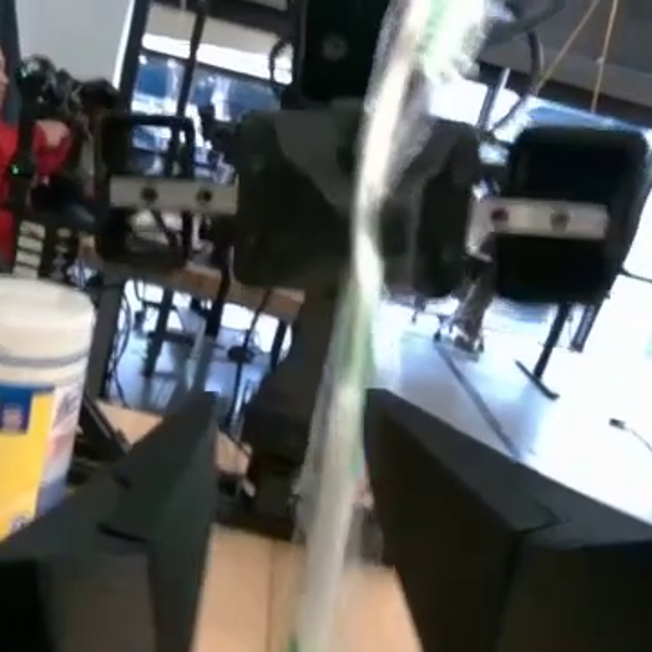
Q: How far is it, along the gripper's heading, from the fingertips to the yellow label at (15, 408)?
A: 0.283 meters
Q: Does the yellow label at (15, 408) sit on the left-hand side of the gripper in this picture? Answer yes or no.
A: yes
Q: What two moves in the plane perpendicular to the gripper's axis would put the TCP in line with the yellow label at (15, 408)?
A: 0.179 meters left; 0.156 meters down
